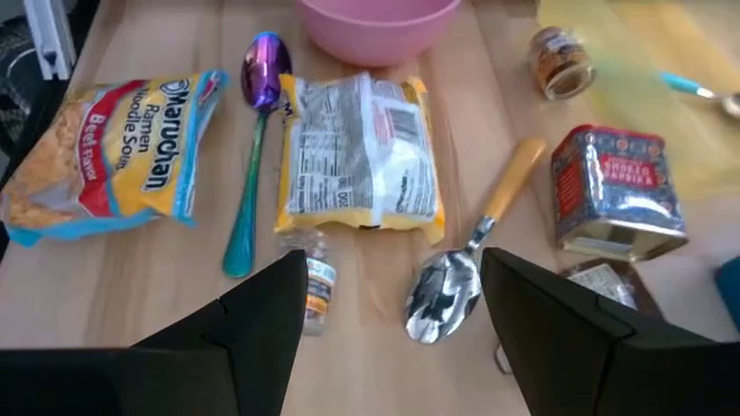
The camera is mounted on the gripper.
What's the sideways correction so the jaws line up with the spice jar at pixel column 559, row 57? 14.9 centimetres to the right
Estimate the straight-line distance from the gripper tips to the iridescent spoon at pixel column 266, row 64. 24.8 centimetres
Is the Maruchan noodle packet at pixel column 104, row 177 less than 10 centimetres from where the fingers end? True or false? false
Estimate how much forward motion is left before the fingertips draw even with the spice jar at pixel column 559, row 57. 24.0 centimetres
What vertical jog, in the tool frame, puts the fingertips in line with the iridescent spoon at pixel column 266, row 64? 5.5 centimetres up
